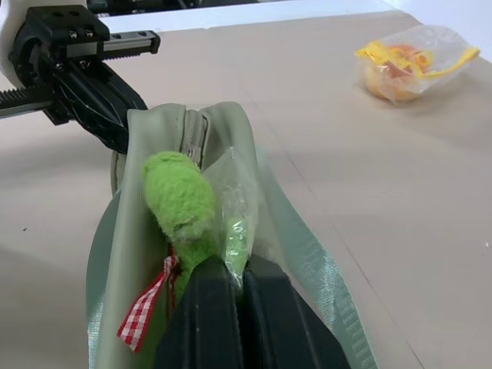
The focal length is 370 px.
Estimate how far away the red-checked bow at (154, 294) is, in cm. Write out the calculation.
Actual size ≈ 2.5 cm
Endpoints: (127, 343), (175, 257)
Size in pixels = √((175 − 127)² + (343 − 257)²) = 98 px
Distance from the camera = focal length × actual size / size in pixels = 370 × 2.5 / 98 = 9.4 cm
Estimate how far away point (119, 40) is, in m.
0.22
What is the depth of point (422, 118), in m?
0.43
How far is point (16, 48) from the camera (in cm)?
19.9
